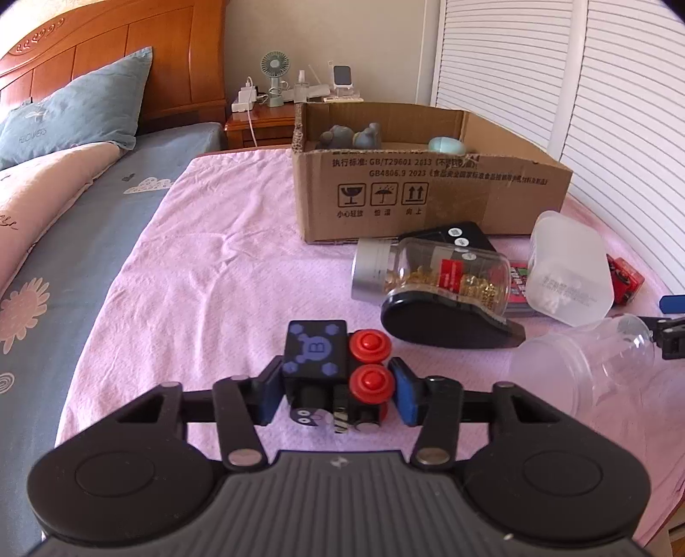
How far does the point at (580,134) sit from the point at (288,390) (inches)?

They're about 29.1 in apart.

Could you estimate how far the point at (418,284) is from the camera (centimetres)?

16.5 cm.

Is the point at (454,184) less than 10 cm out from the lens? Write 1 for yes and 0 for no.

0

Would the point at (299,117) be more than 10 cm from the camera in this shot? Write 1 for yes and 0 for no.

1

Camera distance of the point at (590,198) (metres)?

0.495 m.

